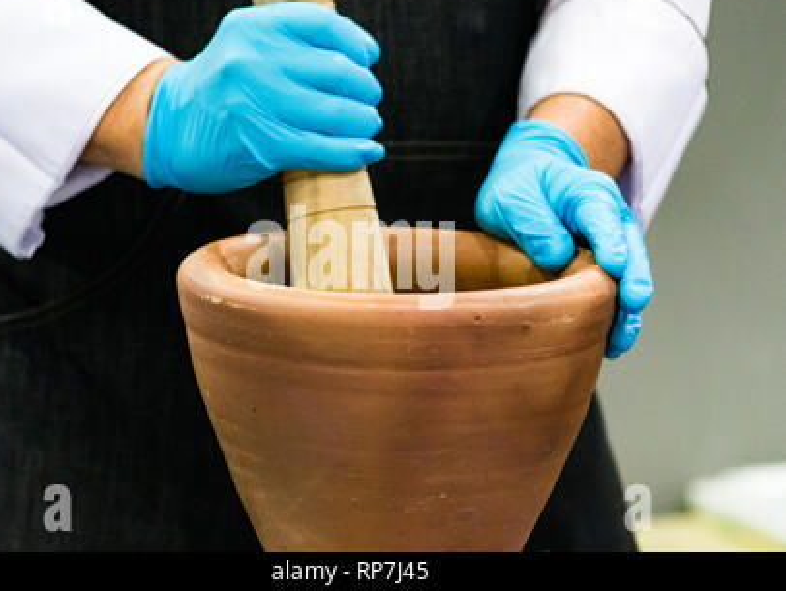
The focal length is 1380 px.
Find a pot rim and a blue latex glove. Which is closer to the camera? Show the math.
Pot rim: pixel (275, 299), depth ≈ 65.2 cm
Blue latex glove: pixel (562, 212), depth ≈ 80.0 cm
Compare the depths: 65.2 < 80.0
Answer: pot rim
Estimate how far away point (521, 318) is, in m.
0.647
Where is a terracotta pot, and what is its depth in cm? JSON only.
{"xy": [395, 396], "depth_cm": 64.9}
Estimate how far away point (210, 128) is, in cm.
78.5
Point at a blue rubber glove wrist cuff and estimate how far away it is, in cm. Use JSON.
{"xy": [151, 138], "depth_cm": 80.1}
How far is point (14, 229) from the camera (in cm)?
84.7
